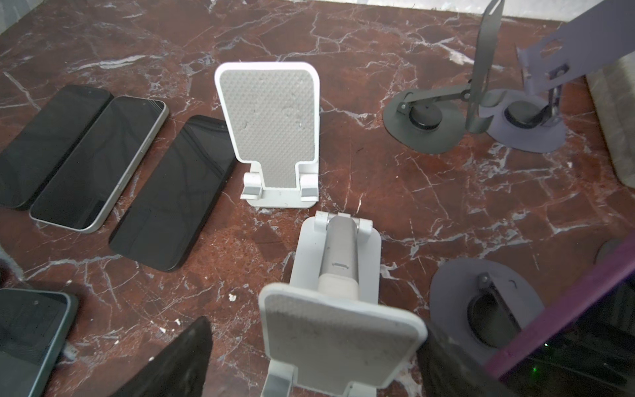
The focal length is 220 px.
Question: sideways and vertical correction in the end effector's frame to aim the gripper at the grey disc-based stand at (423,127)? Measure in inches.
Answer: Right 4.6 inches and up 1.9 inches

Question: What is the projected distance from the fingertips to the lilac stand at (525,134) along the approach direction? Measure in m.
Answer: 0.172 meters

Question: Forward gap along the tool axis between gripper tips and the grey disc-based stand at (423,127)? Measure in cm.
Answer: 17.9 centimeters

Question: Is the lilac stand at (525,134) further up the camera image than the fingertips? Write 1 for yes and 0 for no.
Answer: 1

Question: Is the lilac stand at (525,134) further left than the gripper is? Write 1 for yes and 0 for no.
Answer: 0

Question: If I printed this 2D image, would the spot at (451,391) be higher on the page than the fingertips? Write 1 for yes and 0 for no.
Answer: 0

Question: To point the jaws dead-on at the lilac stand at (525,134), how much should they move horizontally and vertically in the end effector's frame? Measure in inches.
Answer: Right 8.6 inches and up 1.7 inches

